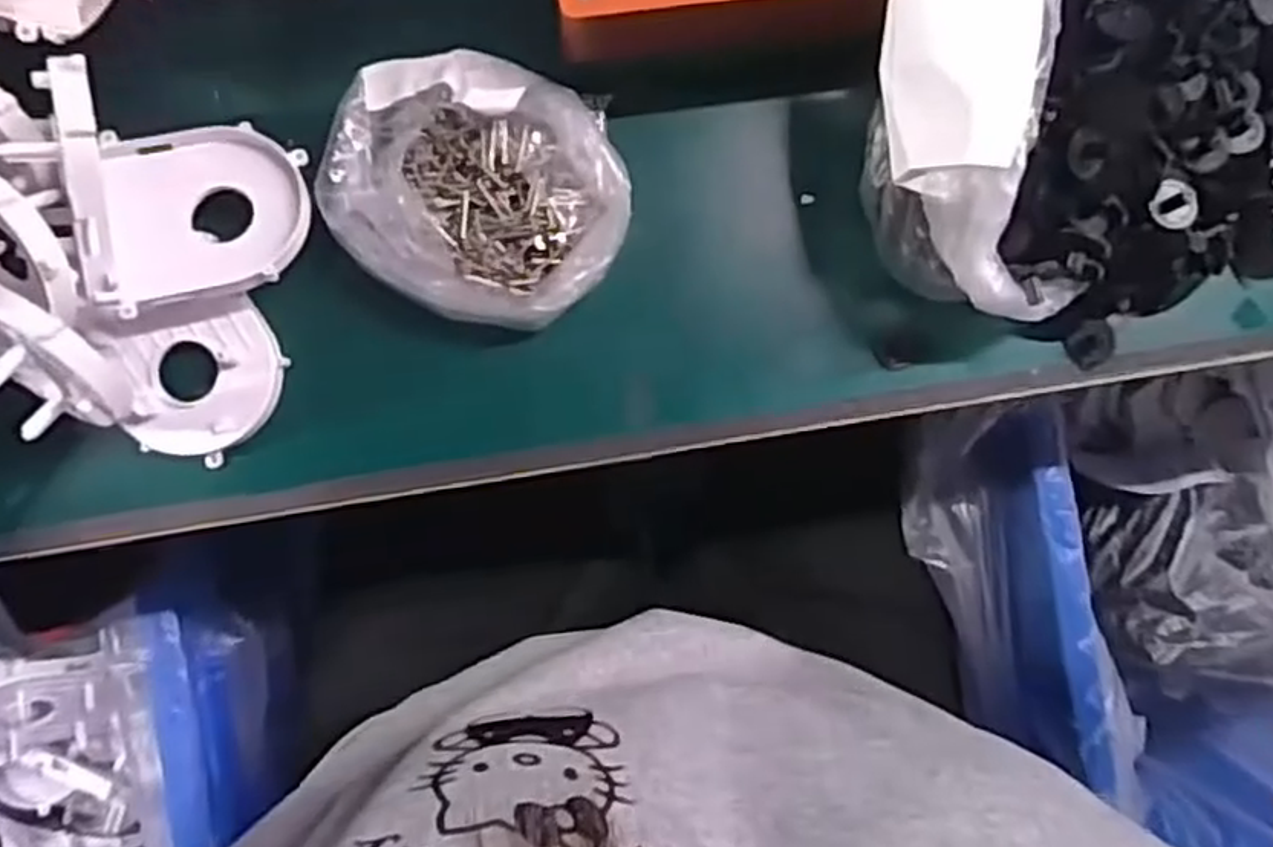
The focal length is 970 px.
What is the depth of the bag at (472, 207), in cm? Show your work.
Edge pixels: (313, 189), (630, 189)
True span ≈ 12.4 cm
Span in pixels = 630 − 313 = 317 px
Depth = focal length × true span ÷ span in pixels = 970 × 12.4 ÷ 317 = 37.9 cm
